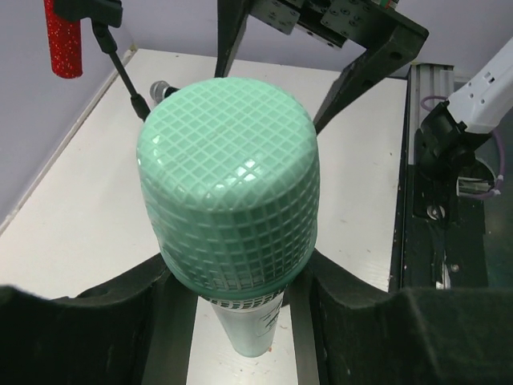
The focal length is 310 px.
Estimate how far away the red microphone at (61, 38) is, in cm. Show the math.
True span ~ 4.0 cm
Edge pixels: (48, 40), (80, 36)
Span in the image = sqrt((80 - 48)**2 + (40 - 36)**2) = 32 px
Depth = focal length * true span / span in the image = 310 * 4.0 / 32 = 38.8 cm
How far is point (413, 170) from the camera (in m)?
0.586
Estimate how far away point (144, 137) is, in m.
0.066
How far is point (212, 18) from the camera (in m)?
0.763
